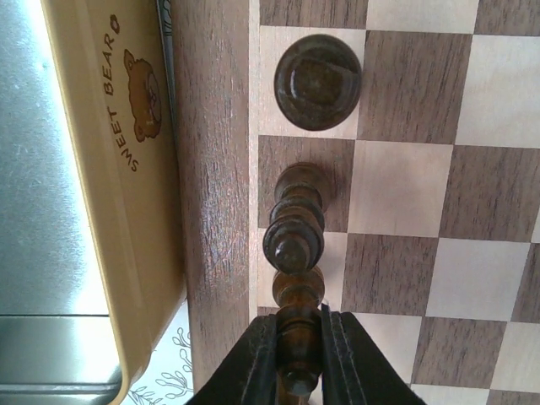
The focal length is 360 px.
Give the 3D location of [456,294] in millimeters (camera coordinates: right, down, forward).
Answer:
(65, 32, 120)

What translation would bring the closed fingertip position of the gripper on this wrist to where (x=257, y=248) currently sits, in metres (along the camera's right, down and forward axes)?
(-0.013, -0.019, 0.030)

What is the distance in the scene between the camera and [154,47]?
122 mm

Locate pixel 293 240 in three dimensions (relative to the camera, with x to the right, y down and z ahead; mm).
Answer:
(5, 7, 70)

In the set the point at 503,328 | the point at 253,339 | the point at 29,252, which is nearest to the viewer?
the point at 253,339

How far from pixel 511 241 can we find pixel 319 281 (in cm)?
6.5

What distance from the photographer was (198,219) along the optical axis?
124mm

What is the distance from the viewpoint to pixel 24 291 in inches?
6.50

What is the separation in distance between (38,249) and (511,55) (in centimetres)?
18.5

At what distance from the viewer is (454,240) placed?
0.114 m

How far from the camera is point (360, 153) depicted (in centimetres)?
11.0

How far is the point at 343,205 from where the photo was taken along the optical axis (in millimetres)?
116

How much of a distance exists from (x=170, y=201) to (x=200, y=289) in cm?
3.3

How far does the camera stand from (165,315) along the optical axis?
5.01 inches

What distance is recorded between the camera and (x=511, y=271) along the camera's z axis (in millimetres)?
115

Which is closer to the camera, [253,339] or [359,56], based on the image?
[253,339]

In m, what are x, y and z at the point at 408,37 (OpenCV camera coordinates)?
(0.039, -0.046, 0.098)

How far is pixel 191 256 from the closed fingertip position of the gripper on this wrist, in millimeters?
52

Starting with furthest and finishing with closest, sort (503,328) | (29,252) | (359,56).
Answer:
(29,252)
(503,328)
(359,56)

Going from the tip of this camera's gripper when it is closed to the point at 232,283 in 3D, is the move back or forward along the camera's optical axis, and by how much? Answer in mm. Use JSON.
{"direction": "forward", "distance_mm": 35}

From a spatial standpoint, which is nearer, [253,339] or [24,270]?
[253,339]

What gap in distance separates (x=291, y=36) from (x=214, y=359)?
118 millimetres

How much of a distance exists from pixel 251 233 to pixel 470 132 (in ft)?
0.248

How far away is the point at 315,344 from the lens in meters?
0.082

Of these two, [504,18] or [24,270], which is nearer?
[504,18]

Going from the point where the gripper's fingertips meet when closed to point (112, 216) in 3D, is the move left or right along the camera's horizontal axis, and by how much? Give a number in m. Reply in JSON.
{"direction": "left", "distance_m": 0.050}
